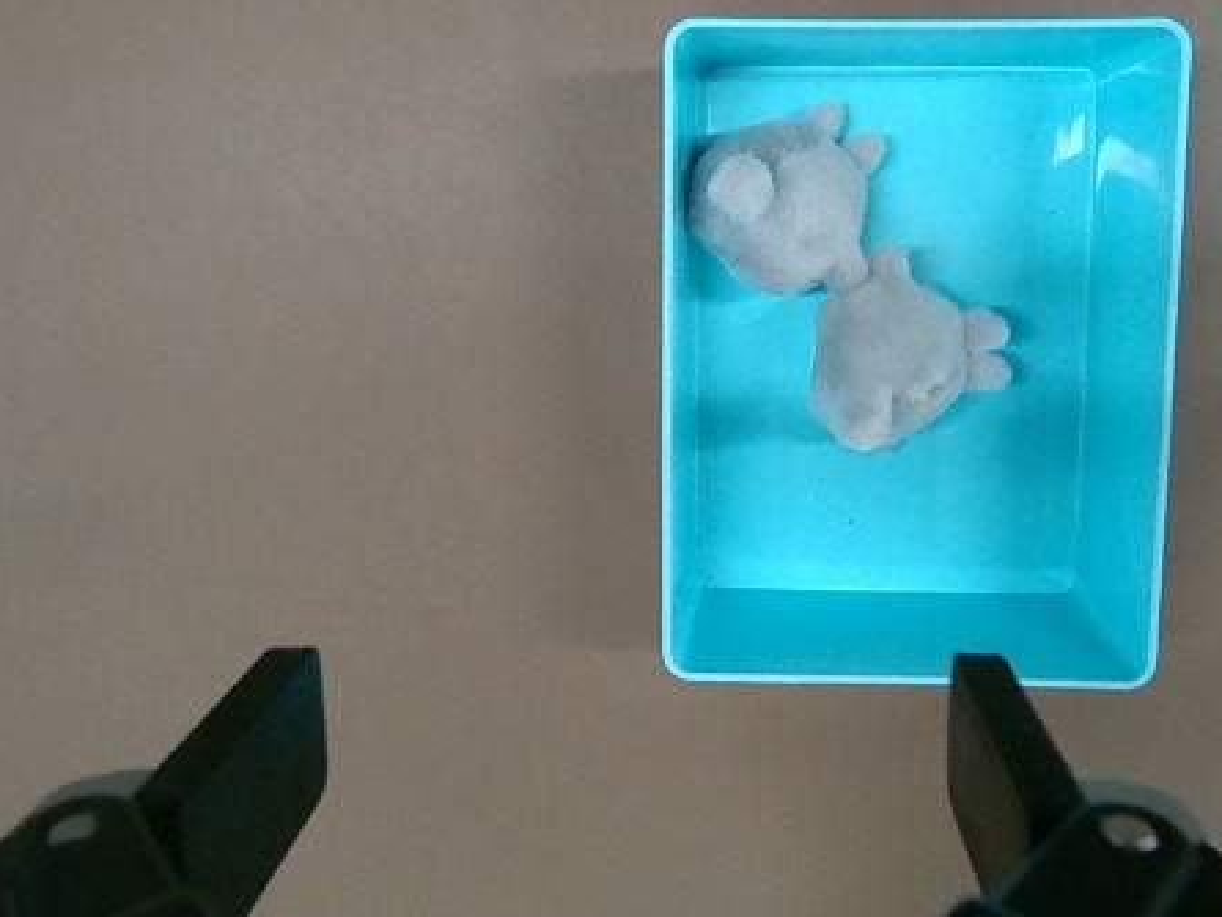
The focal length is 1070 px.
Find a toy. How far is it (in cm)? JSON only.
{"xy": [778, 190], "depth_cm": 52.5}
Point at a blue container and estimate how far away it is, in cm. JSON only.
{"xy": [1009, 534], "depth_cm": 61.6}
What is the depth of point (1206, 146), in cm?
58.7
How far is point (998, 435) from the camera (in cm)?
61.0
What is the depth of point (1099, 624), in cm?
57.4
